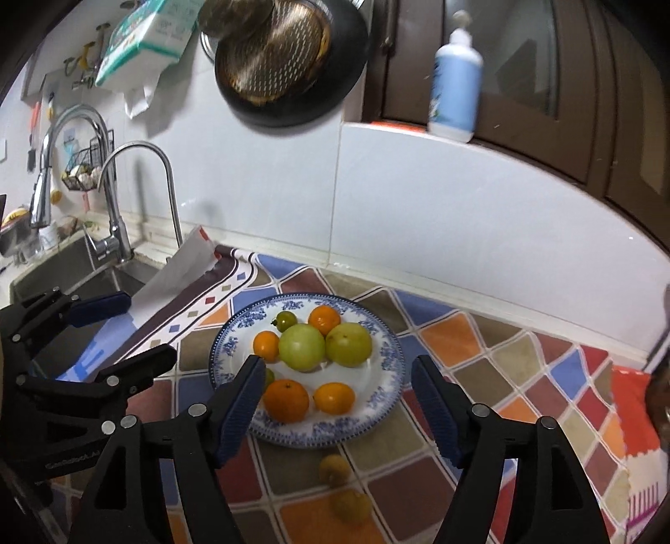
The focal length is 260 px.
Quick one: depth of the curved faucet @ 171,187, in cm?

29.2 cm.

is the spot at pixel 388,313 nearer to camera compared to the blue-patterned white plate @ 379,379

No.

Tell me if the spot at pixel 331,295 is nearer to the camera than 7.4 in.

No.

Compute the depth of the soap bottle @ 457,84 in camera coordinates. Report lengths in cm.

20.2 cm.

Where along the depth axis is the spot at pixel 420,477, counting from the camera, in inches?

6.9 in.

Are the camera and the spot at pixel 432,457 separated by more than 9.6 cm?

Yes.

